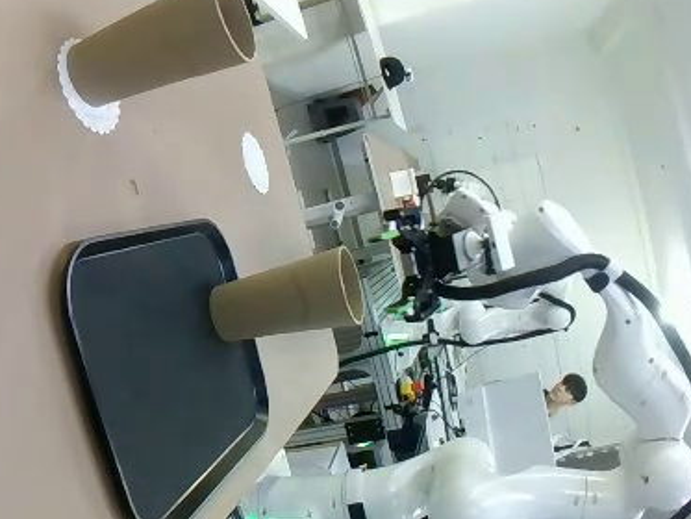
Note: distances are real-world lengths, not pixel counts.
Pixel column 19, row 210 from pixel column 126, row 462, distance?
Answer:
8.6 inches
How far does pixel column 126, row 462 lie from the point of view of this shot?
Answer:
20.0 inches
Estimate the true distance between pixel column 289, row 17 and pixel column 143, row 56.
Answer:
43.5 inches
